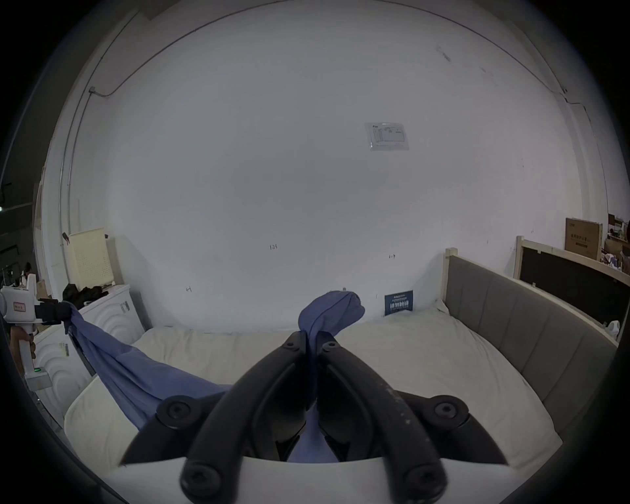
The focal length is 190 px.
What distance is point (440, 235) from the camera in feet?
2.960

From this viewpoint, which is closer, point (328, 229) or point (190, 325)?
point (328, 229)

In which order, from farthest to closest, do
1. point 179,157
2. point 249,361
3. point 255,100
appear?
point 179,157
point 255,100
point 249,361

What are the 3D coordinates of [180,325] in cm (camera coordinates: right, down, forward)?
(-96.8, 52.8, 104.6)

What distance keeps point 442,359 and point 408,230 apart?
0.650 meters

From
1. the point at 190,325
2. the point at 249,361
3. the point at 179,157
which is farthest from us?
the point at 190,325

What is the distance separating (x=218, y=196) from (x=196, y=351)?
85.0 centimetres

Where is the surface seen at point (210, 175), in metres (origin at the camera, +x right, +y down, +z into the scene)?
(-0.591, -0.435, 0.884)

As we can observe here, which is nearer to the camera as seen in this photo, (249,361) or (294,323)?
(249,361)

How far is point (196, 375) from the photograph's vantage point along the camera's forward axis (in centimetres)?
59.5

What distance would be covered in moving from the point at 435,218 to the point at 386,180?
1.166 feet

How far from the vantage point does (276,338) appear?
899 mm

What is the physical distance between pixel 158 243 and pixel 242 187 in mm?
750

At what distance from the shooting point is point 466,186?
2.742 feet

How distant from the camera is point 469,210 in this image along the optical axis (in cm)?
86.1

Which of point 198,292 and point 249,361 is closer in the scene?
point 249,361

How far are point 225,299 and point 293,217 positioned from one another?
2.103 ft

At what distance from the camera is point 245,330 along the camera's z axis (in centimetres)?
104.3

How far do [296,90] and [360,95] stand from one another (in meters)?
0.355

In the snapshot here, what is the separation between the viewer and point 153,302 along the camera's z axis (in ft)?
3.516

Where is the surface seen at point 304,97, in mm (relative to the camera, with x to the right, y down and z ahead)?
(-58, -845, 783)

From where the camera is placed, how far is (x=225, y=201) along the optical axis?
0.911 meters

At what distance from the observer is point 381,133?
0.812 meters
